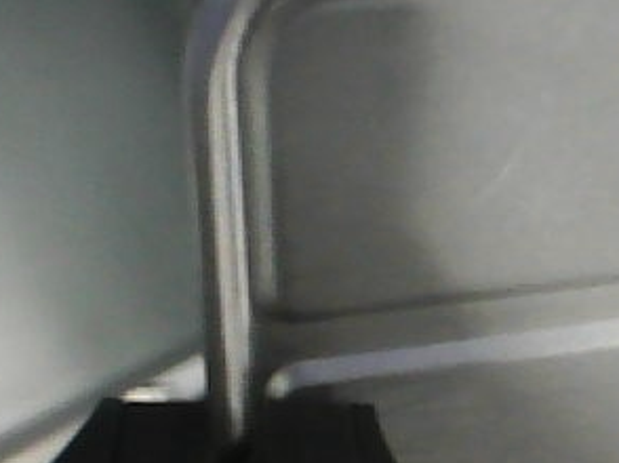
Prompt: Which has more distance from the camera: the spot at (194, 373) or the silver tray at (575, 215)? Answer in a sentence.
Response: The more distant is the spot at (194, 373).

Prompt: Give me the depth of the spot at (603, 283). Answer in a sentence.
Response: It's 14.0 centimetres away.

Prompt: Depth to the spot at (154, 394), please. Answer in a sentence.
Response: It's 30.4 centimetres away.

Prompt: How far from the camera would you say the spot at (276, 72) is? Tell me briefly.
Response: 11.5 centimetres, roughly.

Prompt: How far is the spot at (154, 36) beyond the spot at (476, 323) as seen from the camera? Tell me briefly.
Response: By about 19.4 centimetres.

